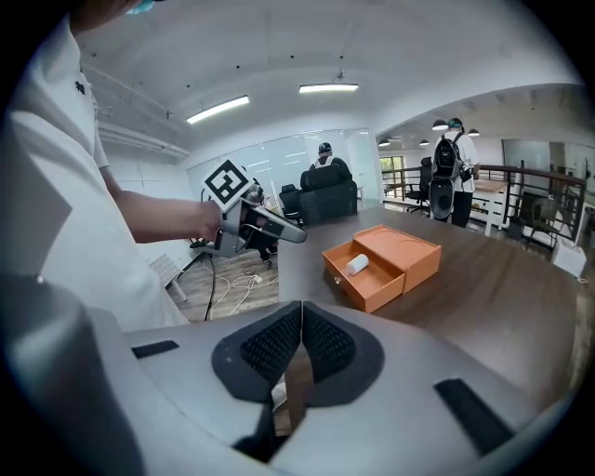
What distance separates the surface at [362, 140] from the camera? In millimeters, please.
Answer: ~3450 mm
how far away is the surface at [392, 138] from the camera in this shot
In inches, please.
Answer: ~138.2 in
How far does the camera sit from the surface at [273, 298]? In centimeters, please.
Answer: ~149.8 cm
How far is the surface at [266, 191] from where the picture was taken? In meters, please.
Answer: ~3.551 m
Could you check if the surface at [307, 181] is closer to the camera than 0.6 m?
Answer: no
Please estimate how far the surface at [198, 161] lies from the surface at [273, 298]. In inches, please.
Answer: ~154.9 in
